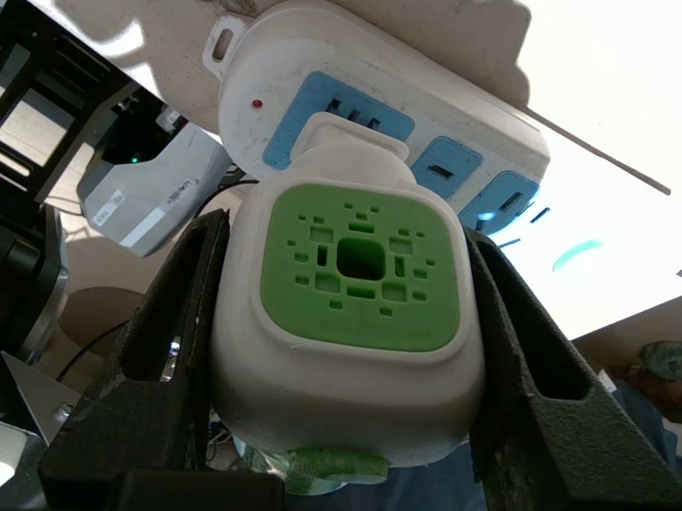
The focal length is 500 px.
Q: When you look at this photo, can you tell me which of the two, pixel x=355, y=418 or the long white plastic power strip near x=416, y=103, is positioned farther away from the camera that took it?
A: long white plastic power strip near x=416, y=103
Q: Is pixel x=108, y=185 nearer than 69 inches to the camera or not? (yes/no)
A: Yes
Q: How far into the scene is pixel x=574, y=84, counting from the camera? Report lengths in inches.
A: 6.9
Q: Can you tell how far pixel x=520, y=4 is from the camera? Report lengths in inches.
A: 6.2
